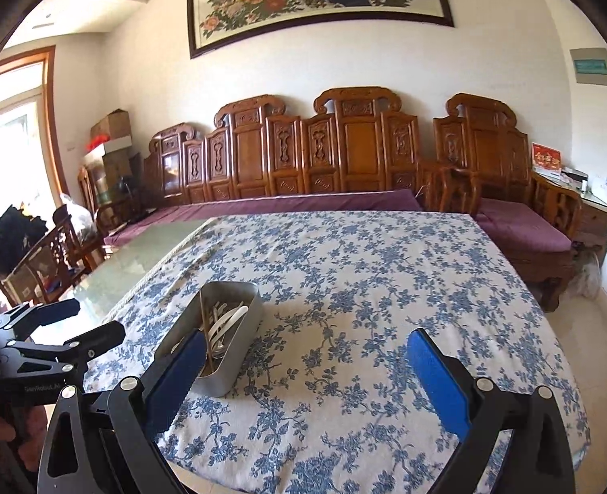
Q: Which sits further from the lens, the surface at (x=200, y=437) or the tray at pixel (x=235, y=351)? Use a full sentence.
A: When the tray at pixel (x=235, y=351) and the surface at (x=200, y=437) are compared by camera distance, the farther is the tray at pixel (x=235, y=351).
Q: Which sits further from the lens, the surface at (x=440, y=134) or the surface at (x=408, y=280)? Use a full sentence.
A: When the surface at (x=408, y=280) and the surface at (x=440, y=134) are compared by camera distance, the farther is the surface at (x=440, y=134).
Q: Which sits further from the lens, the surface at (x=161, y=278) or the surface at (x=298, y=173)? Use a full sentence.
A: When the surface at (x=298, y=173) and the surface at (x=161, y=278) are compared by camera distance, the farther is the surface at (x=298, y=173).
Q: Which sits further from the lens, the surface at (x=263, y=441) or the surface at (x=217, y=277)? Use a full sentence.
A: When the surface at (x=217, y=277) and the surface at (x=263, y=441) are compared by camera distance, the farther is the surface at (x=217, y=277).
